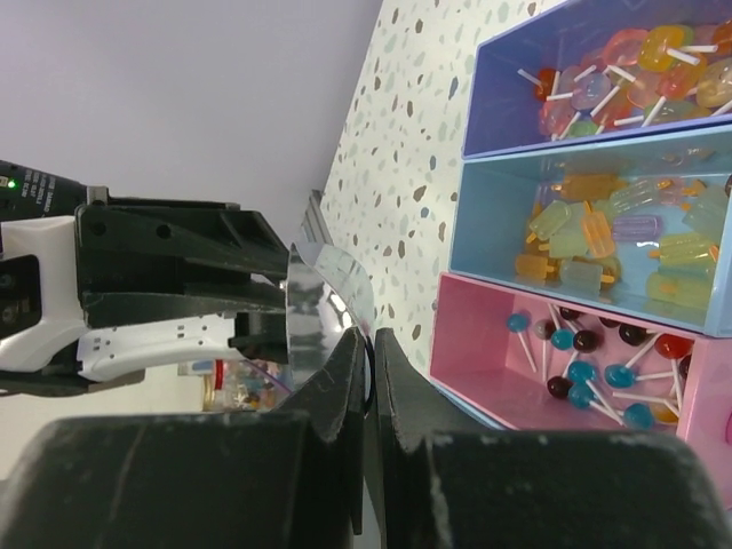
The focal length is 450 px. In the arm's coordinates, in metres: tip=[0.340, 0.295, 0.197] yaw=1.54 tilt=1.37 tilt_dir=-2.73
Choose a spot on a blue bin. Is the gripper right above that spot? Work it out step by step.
Blue bin: pixel (555, 39)
Where the gripper would land: (675, 349)
Offset right in the image ≈ -0.022 m
Offset up in the image ≈ 0.180 m
Image right, in the arm's axes = (cos(yaw), sin(yaw)) = (cos(1.54), sin(1.54)) = (0.031, 1.000)
Image up, in the arm's axes = (-sin(yaw), cos(yaw)) = (-1.000, 0.031)
Move = offset right · image right + offset up · image up = -0.022 · (0.031, 1.000) + 0.180 · (-1.000, 0.031) = (-0.181, -0.016) m
New position = tip + move = (0.340, 0.295) + (-0.181, -0.016) = (0.159, 0.279) m
Length of the move = √((-0.181)² + (-0.016)²) = 0.182 m
Lined up (within 0.02 m)? 0.182 ≥ 0.02, so no
